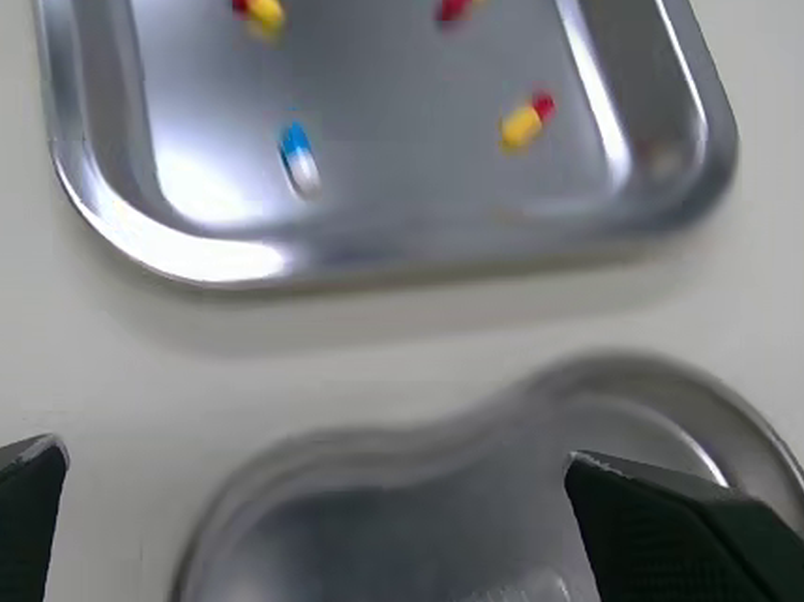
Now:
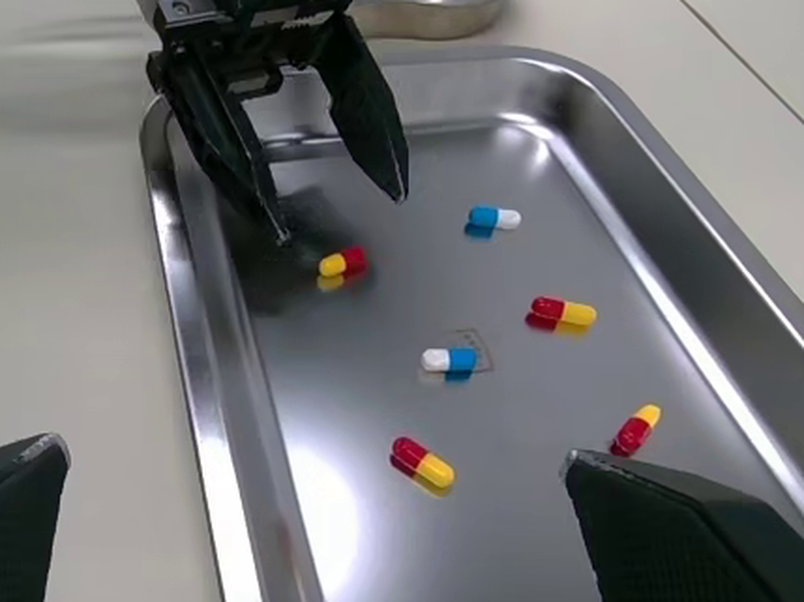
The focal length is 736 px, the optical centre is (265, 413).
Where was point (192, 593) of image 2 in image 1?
[28, 94]
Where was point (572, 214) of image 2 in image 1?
out of view
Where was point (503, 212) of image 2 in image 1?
out of view
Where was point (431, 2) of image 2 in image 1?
out of view
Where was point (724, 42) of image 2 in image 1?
out of view
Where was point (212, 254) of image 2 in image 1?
out of view
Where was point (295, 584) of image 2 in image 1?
[124, 91]
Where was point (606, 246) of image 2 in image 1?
out of view
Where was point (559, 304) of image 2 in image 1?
out of view
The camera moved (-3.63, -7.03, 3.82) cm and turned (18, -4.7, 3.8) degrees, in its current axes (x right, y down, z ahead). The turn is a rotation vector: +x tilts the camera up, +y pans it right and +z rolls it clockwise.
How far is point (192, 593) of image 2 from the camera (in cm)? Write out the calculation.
In image 1: (28, 94)
Lens distortion: small
Without the rotation = (28, 94) rotated by (-18, 4.7, -3.8) degrees = (97, 359)
Parallax in y = 359 - 593 = -234 px
Pixels from centre = 359 - 413 = -54 px
Depth = (focal length × move down - pixels from centre × move ahead) / parallax = (736 × (-7.03) - (-54) × 3.82) / (-234) = (-5174.08 - (-206.28)) / (-234) = -4967.8 / (-234) = 21.2 cm
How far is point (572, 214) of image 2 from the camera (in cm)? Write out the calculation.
In image 1: out of view, so can't triangulate
Depth by eye ≈ 30.3 cm
